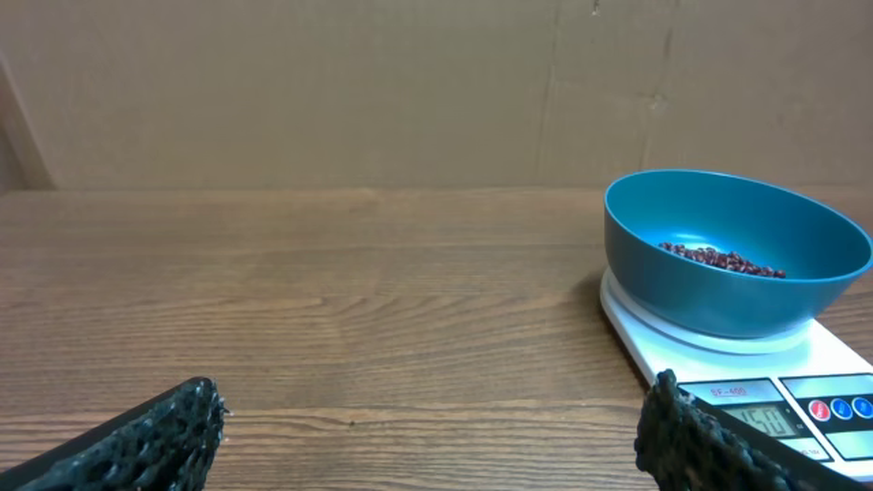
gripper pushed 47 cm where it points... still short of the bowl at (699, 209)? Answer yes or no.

no

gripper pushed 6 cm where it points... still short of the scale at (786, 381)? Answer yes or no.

yes

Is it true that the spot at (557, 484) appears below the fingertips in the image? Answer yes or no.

yes

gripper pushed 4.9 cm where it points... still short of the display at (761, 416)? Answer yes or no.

yes

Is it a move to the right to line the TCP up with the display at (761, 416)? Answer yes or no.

yes

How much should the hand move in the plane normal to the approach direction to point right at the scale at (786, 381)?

right 22.6 cm / down 13.1 cm

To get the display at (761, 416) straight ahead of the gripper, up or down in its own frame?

down

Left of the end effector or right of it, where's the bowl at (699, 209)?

right

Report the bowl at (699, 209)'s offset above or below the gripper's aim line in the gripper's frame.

down 6.9 cm

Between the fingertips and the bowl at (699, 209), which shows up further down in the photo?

the fingertips

